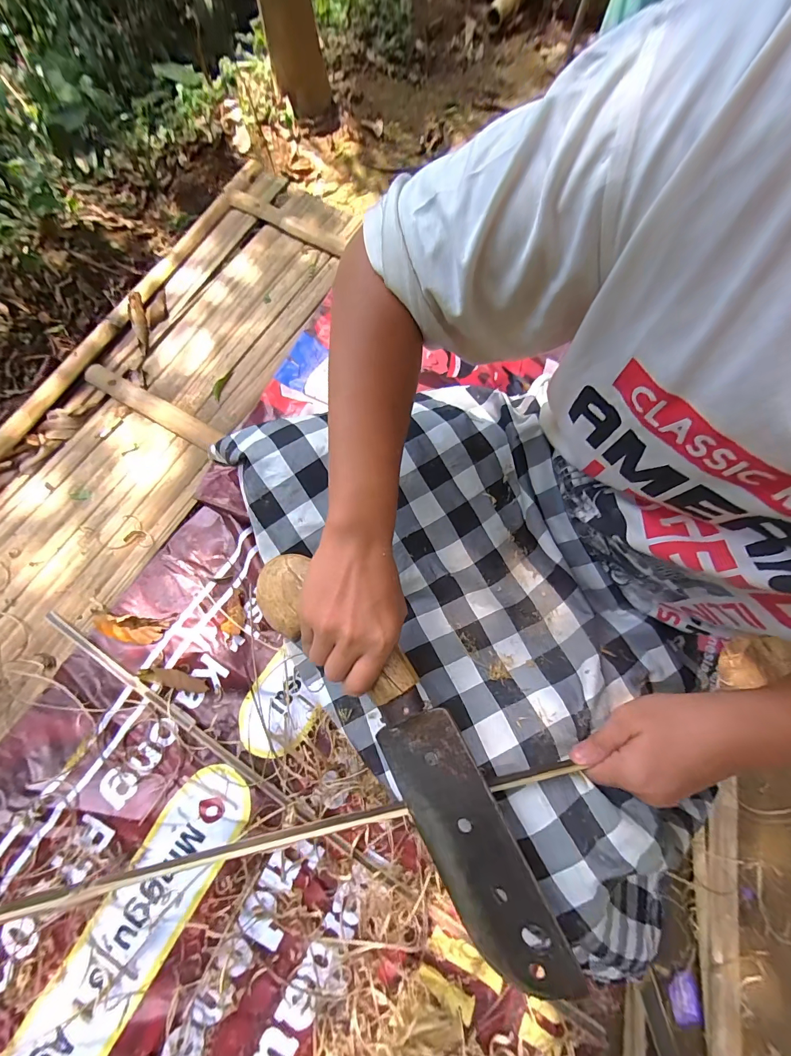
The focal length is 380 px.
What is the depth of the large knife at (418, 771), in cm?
29.9
